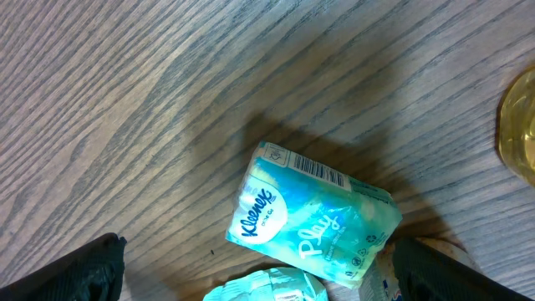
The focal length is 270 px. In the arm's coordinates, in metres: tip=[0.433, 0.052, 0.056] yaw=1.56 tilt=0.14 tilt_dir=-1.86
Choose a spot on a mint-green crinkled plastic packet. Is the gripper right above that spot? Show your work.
Mint-green crinkled plastic packet: at (314, 218)
Going straight down, the gripper lands at: (275, 196)
Error right in the picture ≈ 0.019 m
Error up in the picture ≈ -0.011 m
Picture right, in the arm's axes = (cos(yaw), sin(yaw)) = (cos(1.56), sin(1.56)) = (0.011, 1.000)
Picture up, in the arm's axes = (-sin(yaw), cos(yaw)) = (-1.000, 0.011)
Move = error right × picture right + error up × picture up = 0.019 × (0.011, 1.000) + (-0.011) × (-1.000, 0.011) = (0.011, 0.019) m
Goal = tip + move = (0.433, 0.052) + (0.011, 0.019) = (0.444, 0.071) m
Length of the move = √(0.011² + 0.019²) = 0.022 m
Lined up (within 0.02 m)? 0.022 ≥ 0.02, so no
